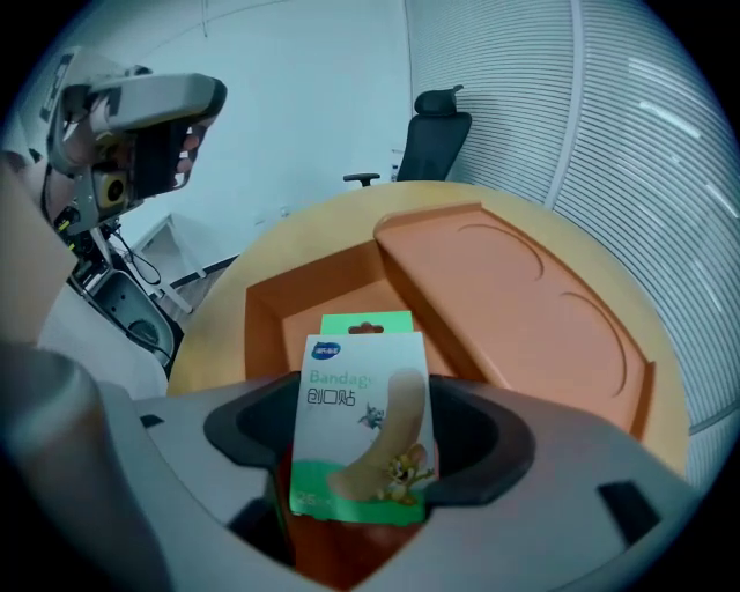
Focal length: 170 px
Q1. Quick one: depth of pixel (251, 250)?
A1. 29.0 cm

Q2. Camera-wise, the small package near (361, 428) or pixel (497, 187), which is closer?
A2. the small package near (361, 428)

Q3. Say whether pixel (442, 367) is located less than 5 cm from the camera that shot this. Yes or no?
A3. no

Q4. i need the depth for pixel (480, 246)
A4. 13.9 cm

Q5. Now determine: pixel (309, 207) or pixel (325, 162), which is farther from the camera?
A5. pixel (325, 162)

